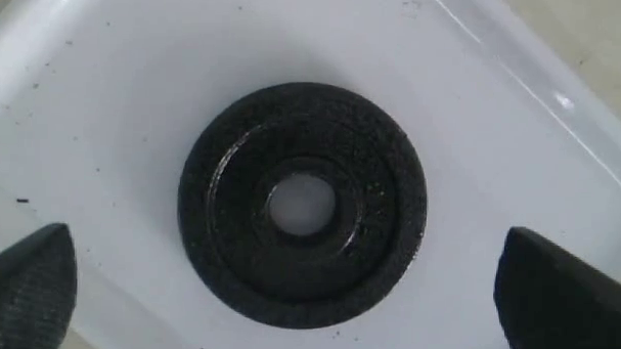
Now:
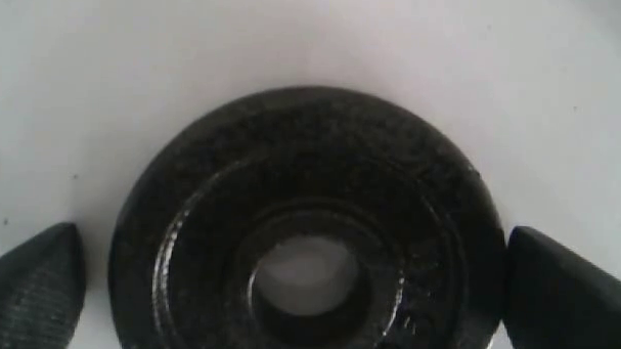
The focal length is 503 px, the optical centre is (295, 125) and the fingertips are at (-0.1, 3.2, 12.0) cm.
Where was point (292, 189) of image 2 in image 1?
[292, 144]
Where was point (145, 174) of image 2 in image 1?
[204, 133]
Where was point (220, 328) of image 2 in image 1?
[246, 234]
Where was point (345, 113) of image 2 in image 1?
[324, 95]
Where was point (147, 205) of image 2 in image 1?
[205, 152]
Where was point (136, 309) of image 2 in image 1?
[195, 218]
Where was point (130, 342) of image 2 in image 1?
[191, 241]
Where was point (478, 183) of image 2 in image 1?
[404, 139]
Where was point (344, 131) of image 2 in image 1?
[324, 106]
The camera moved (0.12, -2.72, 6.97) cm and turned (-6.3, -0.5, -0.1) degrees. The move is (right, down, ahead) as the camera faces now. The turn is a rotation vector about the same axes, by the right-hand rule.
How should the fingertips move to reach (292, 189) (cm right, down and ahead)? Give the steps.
Match in image 1: (292, 144)
Lens distortion: small
Without the rotation = (292, 144) rotated by (6.3, 0.5, 0.1) degrees = (296, 89)
Shift in y = 89 - 189 = -100 px
Pixels from centre = 89 - 125 = -36 px
Depth = (focal length * move down - pixels from centre * move ahead) / shift = (503 * (-2.72) - (-36) * 6.97) / (-100) = (-1368.16 - (-250.92)) / (-100) = -1117.24 / (-100) = 11.2 cm
Right of the camera = (x - centre x) * depth / focal length = (292 - 295) * 11.2 / 503 = -0.1 cm
Down from the camera = (y - centre y) * depth / focal length = (189 - 125) * 11.2 / 503 = 1.4 cm
From the fingertips = (right, down, depth) - fingertips = (-0.1, 1.4, 11.2) - (-0.1, 3.2, 12.0) = (0.0, -1.8, -0.8) cm
Would closing now pinch that exact spot? no
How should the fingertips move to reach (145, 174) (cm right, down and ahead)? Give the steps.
Match in image 1: (204, 133)
Lens distortion: small
Without the rotation = (204, 133) rotated by (6.3, 0.5, 0.1) degrees = (208, 77)
Shift in y = 77 - 174 = -97 px
Pixels from centre = 77 - 125 = -48 px
Depth = (focal length * move down - pixels from centre * move ahead) / shift = (503 * (-2.72) - (-48) * 6.97) / (-97) = (-1368.16 - (-334.56)) / (-97) = -1033.6 / (-97) = 10.7 cm
Right of the camera = (x - centre x) * depth / focal length = (145 - 295) * 10.7 / 503 = -3.2 cm
Down from the camera = (y - centre y) * depth / focal length = (174 - 125) * 10.7 / 503 = 1.0 cm
From the fingertips = (right, down, depth) - fingertips = (-3.2, 1.0, 10.7) - (-0.1, 3.2, 12.0) = (-3.1, -2.2, -1.3) cm
Would closing now pinch that exact spot? no
